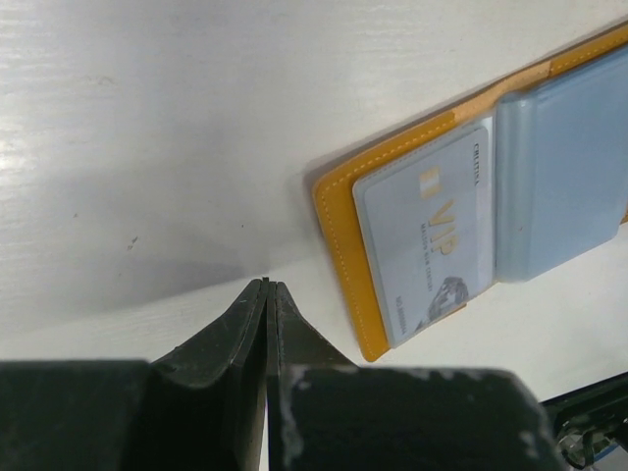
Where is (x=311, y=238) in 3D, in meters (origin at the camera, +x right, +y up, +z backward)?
(-0.001, -0.001, -0.161)

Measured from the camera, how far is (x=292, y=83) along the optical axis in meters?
0.128

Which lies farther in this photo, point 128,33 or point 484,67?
point 484,67

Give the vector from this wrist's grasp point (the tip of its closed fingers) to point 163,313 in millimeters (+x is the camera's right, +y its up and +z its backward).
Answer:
(-40, -10, -3)

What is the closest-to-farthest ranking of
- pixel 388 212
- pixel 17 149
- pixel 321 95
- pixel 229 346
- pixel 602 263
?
pixel 229 346 → pixel 17 149 → pixel 321 95 → pixel 388 212 → pixel 602 263

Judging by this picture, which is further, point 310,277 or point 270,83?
point 310,277

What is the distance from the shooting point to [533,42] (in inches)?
6.15

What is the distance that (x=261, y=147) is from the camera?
0.442 ft

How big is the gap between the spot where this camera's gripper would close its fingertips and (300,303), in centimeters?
3.1

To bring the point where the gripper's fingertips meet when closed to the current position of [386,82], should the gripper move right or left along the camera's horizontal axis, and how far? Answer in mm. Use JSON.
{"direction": "right", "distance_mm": 38}

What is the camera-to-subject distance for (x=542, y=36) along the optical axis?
156 mm

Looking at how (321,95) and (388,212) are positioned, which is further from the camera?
(388,212)

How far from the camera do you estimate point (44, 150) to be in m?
0.110

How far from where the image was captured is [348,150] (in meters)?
0.148

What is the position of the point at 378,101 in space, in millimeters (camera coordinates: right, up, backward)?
(21, 44, -143)

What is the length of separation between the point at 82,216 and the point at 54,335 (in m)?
0.047

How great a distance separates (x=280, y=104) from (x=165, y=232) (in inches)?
2.16

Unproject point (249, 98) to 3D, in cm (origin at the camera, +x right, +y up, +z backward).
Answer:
(-1.9, 4.1, -12.6)

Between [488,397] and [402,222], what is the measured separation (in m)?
0.131

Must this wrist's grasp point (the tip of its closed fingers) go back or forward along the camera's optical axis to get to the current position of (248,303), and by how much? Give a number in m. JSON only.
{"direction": "back", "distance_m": 0.034}

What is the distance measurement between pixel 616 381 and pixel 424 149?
1.125 feet

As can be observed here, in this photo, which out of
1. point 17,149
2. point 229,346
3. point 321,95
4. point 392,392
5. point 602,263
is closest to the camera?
point 392,392

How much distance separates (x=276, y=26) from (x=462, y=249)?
0.117 meters

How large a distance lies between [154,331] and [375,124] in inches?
4.29

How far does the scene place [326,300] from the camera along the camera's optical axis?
182mm

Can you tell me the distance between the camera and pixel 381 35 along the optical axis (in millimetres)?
132

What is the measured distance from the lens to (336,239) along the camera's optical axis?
15.4cm
